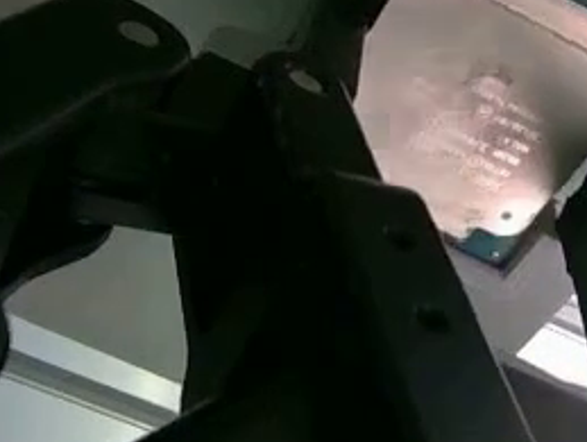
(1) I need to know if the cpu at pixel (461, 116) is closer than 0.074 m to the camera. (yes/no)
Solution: no
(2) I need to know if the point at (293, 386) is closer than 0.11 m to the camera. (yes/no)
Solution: yes
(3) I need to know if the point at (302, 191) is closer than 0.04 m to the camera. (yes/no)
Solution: no
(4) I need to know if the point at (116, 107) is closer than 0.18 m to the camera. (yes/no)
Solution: yes
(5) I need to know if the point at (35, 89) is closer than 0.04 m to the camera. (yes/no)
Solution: no
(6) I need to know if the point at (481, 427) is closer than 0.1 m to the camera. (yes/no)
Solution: yes
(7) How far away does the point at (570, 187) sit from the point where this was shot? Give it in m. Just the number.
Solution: 0.154
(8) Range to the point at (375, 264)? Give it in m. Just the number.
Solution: 0.082
